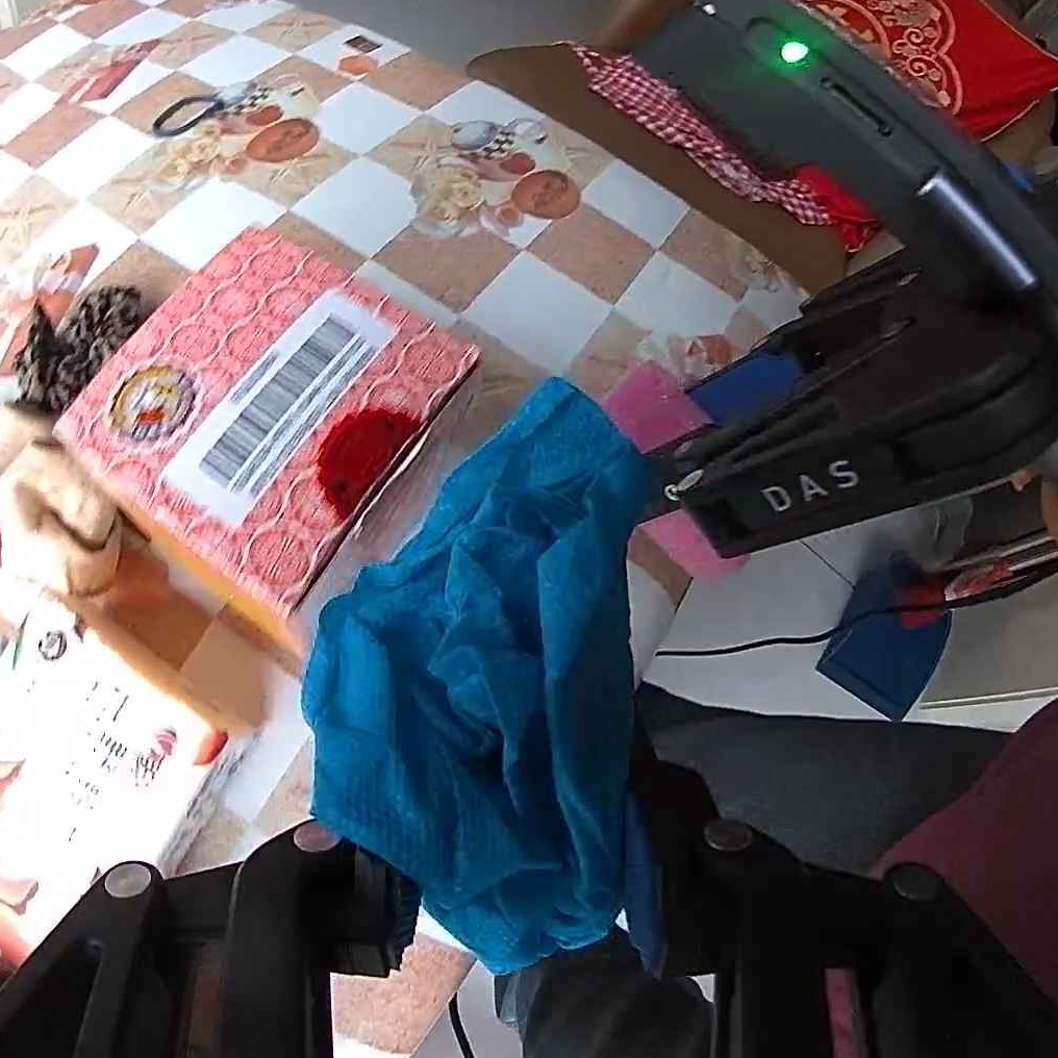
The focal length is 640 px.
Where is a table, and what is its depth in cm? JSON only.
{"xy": [536, 282], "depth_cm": 34.3}
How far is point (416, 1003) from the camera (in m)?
0.232
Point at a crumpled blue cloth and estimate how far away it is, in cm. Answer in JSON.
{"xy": [495, 678], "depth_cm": 8.5}
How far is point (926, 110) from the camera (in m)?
0.067
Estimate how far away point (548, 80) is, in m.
0.557
